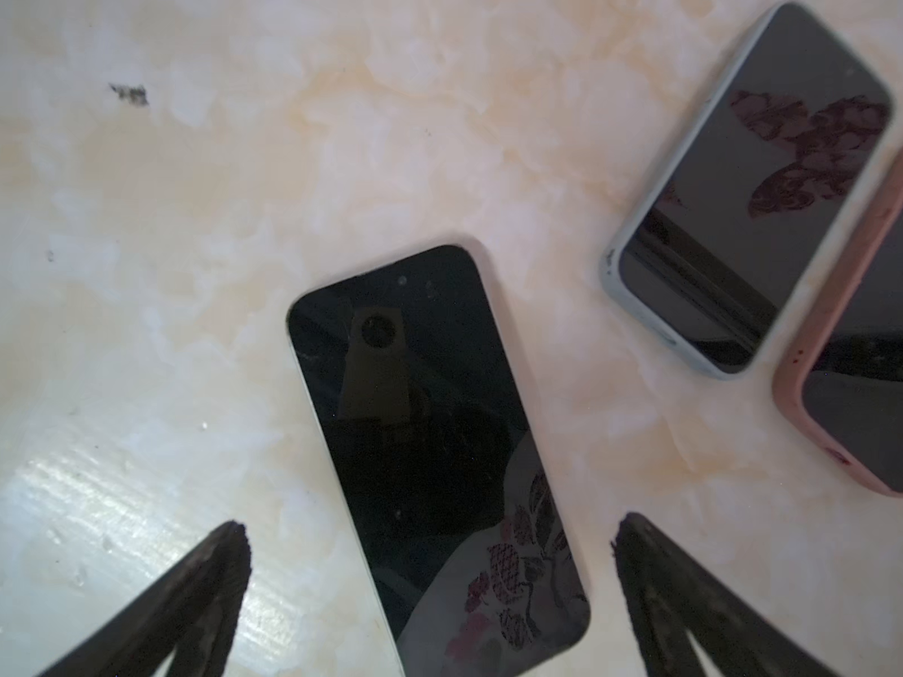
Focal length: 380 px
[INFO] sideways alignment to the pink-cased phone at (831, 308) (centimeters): right: 17
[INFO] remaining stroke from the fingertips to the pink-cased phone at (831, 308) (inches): 3
